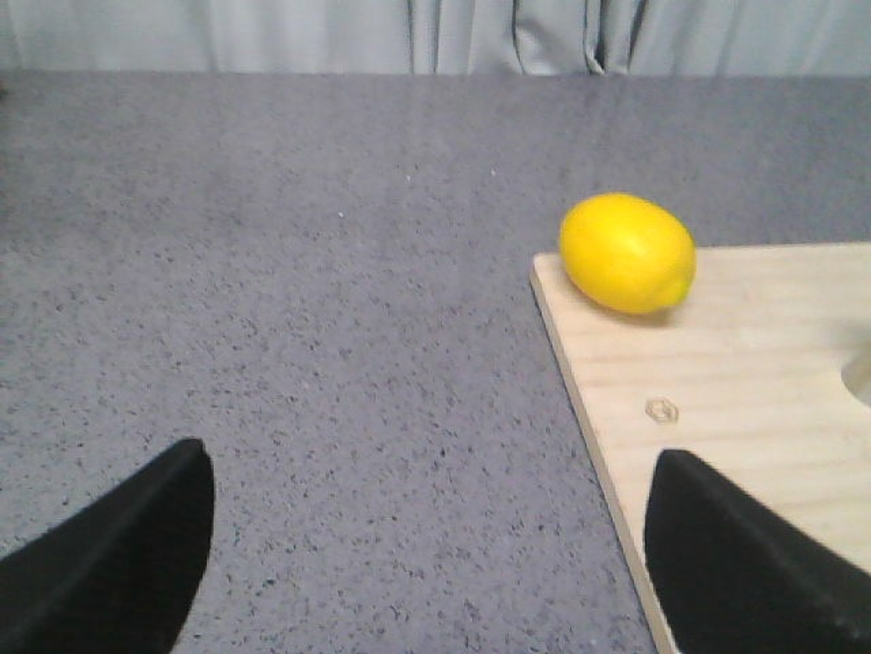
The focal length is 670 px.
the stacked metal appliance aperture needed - can't see any stacked metal appliance
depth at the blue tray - no blue tray visible
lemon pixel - [629, 252]
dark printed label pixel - no dark printed label in this image
